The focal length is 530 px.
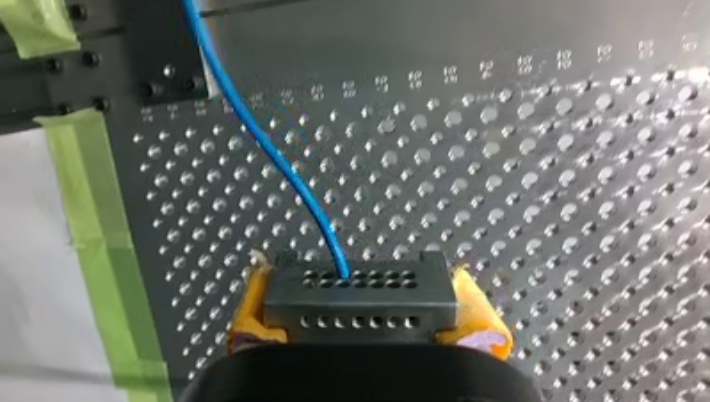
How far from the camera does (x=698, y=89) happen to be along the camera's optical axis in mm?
280

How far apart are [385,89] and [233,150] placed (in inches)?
4.21

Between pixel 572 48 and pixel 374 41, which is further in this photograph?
pixel 374 41

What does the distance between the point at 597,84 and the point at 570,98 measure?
0.048 ft

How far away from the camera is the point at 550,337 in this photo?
13.04 inches

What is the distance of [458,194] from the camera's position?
32.3 cm

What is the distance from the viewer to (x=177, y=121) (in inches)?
13.98

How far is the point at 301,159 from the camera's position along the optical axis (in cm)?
34.1

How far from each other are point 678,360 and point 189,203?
32.3cm

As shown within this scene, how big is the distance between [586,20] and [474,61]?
5.9cm

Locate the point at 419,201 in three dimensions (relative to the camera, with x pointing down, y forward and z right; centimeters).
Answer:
(0.1, 33.0, 3.9)

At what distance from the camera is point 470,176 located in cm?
31.8

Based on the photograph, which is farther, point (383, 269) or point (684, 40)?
point (684, 40)

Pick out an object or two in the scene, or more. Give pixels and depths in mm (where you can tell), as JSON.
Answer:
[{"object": "dark grey rectangular connector block", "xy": [363, 313], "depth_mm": 107}, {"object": "thin blue cable", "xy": [266, 144]}]

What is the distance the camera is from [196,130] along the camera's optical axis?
1.159 feet

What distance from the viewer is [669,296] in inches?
12.12

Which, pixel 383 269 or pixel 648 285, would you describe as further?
pixel 648 285

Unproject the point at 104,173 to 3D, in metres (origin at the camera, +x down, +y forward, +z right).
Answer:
(-0.019, 0.378, -0.177)
